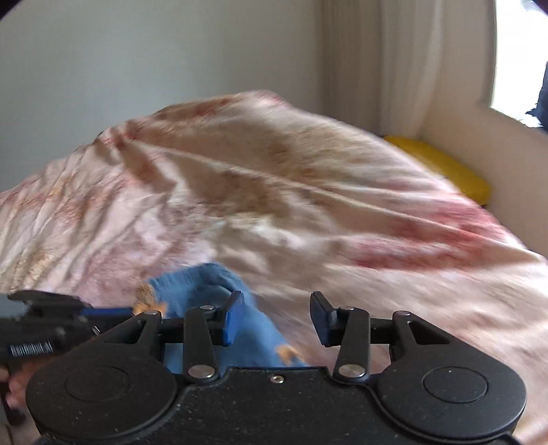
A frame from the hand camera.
The camera is separated from the point at (252, 85) by 166 cm.
The depth at the point at (246, 38) is 140 cm.
Of the point at (188, 277) and the point at (216, 74), the more distant from the viewpoint is the point at (216, 74).
The camera is separated from the point at (83, 255) by 29 cm.
Going straight from the point at (188, 277) to the point at (299, 202) covers 15 cm.
The Euclidean distance from the point at (246, 38) to the point at (83, 255) measures 180 cm.
The distance from the point at (216, 74) to the point at (252, 85) is 29 cm.
